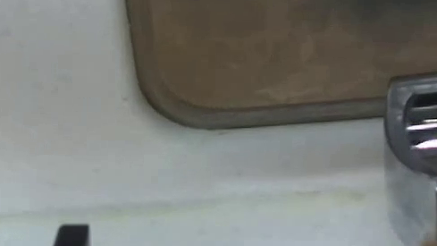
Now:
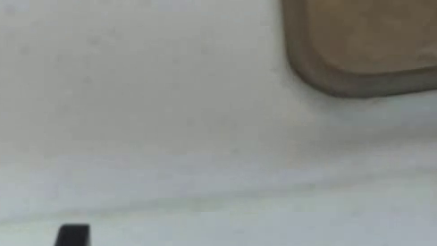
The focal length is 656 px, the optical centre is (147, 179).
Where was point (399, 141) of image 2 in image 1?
[243, 169]
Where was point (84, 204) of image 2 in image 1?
out of view
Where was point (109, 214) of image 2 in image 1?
out of view
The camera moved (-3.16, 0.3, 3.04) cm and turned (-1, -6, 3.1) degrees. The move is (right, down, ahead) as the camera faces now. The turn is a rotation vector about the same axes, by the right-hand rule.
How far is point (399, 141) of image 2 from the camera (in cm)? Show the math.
Match in image 1: (243, 169)
Lens distortion: small
With the camera's turn undone = (243, 169) rotated by (1, 6, -3.1) degrees = (314, 150)
Disparity in x = 314 − 399 = -85 px
Pixels from centre = 314 − 147 = 167 px
Depth = (focal length × move right − pixels from centre × move ahead) / disparity = (656 × (-3.16) − 167 × 3.04) / (-85) = (-2072.96 − 507.68) / (-85) = -2580.64 / (-85) = 30.4 cm
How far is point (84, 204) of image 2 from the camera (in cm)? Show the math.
Match in image 1: out of view, so can't triangulate
Depth by eye ≈ 33.7 cm
